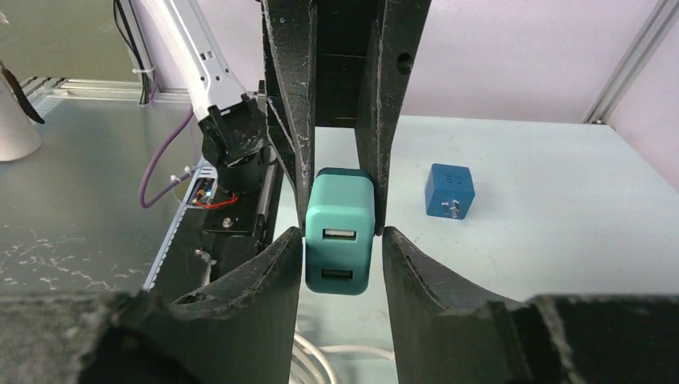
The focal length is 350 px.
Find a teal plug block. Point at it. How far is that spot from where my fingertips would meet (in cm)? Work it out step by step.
Where the fingertips would meet: pixel (340, 234), depth ≈ 14.9 cm
Teal plug block: pixel (340, 212), depth ≈ 12.5 cm
Forward = object depth - fingertip depth = 12.5 - 14.9 = -2.4 cm
Right of the fingertips ≈ 0.0 cm
Down from the fingertips ≈ -1.1 cm
Distance = √(forward² + right² + down²) = √((-2.4)² + 0.0² + (-1.1)²) = 2.6 cm
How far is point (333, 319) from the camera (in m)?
0.408
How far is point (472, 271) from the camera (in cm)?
46.5
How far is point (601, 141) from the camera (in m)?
0.717
